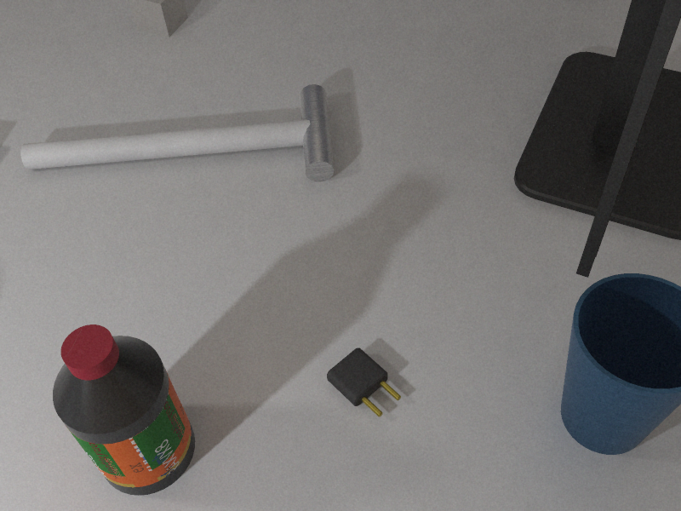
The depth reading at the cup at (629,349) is 53 cm.
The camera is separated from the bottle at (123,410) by 45 cm.
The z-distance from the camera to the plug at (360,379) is 56 cm.
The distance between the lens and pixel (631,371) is 54 cm.
